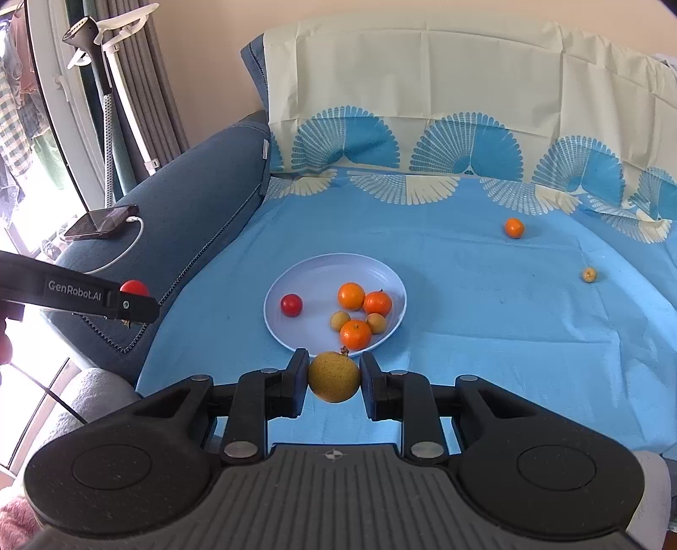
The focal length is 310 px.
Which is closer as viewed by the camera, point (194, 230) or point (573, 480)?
point (573, 480)

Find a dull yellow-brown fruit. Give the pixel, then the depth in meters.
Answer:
(334, 376), 0.123 meters

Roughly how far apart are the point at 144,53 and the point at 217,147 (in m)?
0.60

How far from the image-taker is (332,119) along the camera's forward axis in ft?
2.16

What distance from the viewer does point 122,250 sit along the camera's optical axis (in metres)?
0.38

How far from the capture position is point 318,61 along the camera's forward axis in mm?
597

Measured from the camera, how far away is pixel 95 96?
0.62 metres

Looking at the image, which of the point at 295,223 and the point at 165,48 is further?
the point at 165,48

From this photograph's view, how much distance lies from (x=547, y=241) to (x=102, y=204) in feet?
4.55

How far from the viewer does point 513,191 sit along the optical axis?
0.59 metres

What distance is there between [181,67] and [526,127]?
1.07 meters

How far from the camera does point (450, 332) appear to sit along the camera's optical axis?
38.8 cm

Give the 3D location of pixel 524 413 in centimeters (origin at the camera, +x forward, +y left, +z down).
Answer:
(6.8, -5.0, 3.4)

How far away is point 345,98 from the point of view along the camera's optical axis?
2.066 feet

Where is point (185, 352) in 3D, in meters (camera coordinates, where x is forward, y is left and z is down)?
(0.405, 0.210, 0.097)

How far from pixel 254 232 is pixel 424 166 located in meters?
0.40

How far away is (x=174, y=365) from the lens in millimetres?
387

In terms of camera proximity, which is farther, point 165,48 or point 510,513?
point 165,48
